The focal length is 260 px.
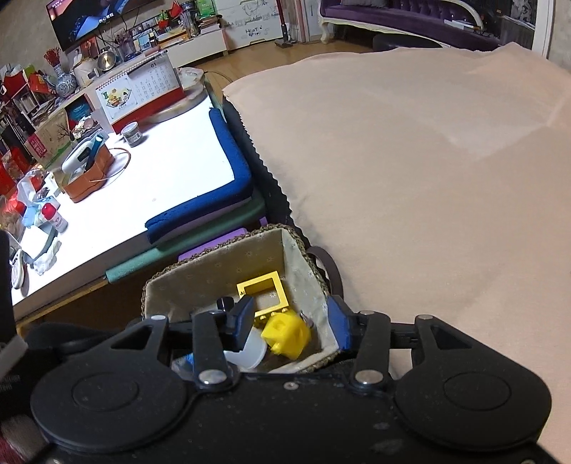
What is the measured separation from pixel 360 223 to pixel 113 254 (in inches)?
17.50

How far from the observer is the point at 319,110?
1.362ft

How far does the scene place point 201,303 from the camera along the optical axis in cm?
37.9

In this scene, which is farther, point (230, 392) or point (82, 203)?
point (82, 203)

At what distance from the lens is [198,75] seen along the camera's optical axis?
0.830m

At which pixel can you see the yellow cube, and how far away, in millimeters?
[285,337], 275 millimeters

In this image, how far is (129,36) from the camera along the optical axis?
175.1 cm

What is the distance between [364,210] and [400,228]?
0.147ft

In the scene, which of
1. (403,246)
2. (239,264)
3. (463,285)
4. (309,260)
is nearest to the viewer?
(463,285)

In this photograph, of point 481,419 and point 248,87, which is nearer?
point 481,419

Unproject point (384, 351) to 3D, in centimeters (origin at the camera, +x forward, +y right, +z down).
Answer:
(6.7, 2.6, 3.2)

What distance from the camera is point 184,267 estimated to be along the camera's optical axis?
0.334 m

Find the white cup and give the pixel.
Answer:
(249, 351)

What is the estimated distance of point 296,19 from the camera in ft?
5.997

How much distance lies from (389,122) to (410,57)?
450 millimetres

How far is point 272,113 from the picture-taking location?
44.2 cm

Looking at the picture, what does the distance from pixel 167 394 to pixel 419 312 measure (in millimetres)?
220

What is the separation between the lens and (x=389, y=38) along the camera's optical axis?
1033 millimetres

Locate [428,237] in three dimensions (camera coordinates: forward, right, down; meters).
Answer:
(0.240, 0.135, 0.001)
